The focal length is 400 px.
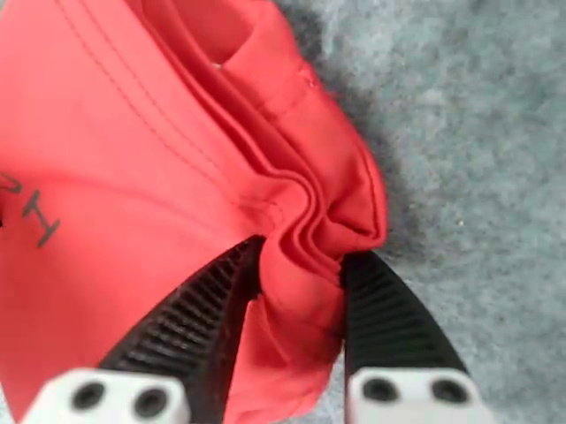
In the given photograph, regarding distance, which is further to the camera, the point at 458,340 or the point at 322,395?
the point at 322,395

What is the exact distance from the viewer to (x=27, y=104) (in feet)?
0.455

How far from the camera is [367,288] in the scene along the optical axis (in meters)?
0.105

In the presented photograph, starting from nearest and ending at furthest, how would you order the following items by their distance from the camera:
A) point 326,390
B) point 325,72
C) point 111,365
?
point 111,365 < point 325,72 < point 326,390

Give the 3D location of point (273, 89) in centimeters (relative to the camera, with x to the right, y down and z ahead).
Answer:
(-0.1, -3.2, 11.0)

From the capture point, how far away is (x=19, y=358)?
0.536 ft

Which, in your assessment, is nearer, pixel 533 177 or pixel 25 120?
pixel 533 177

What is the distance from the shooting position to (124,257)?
0.498 feet

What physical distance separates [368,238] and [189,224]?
61 mm

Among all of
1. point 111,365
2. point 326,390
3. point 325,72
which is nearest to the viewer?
point 111,365

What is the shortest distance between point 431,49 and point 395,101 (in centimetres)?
1.4

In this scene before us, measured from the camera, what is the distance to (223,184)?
0.123 m

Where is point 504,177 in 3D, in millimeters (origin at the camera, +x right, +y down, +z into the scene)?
(56, -7, 100)

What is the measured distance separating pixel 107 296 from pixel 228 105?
96 mm

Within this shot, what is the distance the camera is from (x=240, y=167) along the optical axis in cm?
11.4

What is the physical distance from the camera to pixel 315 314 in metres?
0.109

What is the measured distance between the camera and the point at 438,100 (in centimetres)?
10.0

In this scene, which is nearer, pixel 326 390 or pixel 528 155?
pixel 528 155

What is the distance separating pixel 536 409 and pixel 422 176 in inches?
3.02

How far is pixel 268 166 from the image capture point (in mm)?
110

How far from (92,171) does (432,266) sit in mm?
116

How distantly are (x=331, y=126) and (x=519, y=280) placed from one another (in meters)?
0.064

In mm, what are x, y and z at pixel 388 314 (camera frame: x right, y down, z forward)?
(26, 26, 95)
